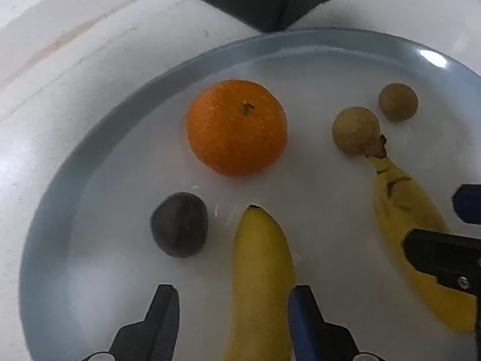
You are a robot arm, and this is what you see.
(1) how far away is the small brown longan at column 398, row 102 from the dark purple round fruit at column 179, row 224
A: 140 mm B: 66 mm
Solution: A
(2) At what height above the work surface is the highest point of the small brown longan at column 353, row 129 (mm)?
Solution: 28 mm
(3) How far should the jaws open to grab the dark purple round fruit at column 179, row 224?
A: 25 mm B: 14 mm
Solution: A
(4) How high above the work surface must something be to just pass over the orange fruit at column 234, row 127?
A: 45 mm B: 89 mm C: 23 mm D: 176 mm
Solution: A
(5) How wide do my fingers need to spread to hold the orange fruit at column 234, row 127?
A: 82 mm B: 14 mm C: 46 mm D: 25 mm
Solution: C
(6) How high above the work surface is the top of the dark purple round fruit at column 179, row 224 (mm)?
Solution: 28 mm
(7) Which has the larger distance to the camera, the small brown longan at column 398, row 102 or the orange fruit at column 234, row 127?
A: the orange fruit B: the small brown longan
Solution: B
